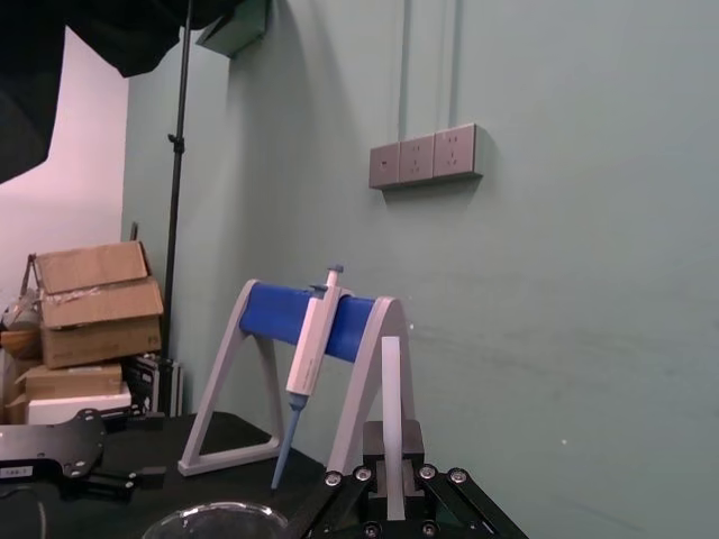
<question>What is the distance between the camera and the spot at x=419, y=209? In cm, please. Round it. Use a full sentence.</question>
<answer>From the viewpoint of this photo, the spot at x=419, y=209 is 90 cm away.</answer>
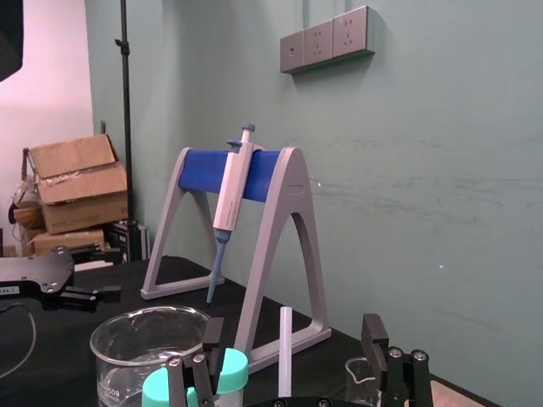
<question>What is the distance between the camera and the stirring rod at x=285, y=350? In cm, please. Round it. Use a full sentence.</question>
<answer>From the viewpoint of this photo, the stirring rod at x=285, y=350 is 19 cm away.</answer>
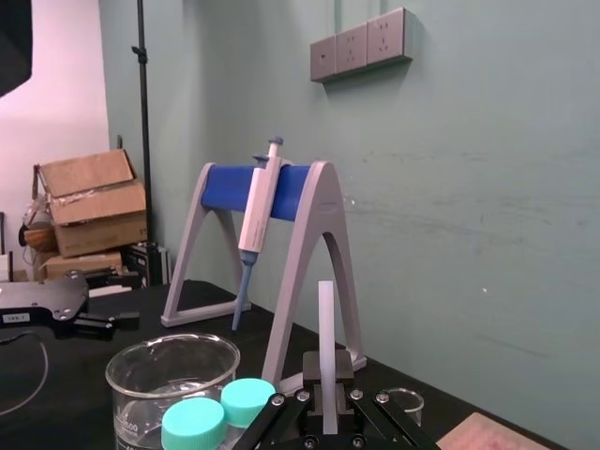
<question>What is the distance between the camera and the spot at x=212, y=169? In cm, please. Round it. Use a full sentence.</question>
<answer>From the viewpoint of this photo, the spot at x=212, y=169 is 61 cm away.</answer>
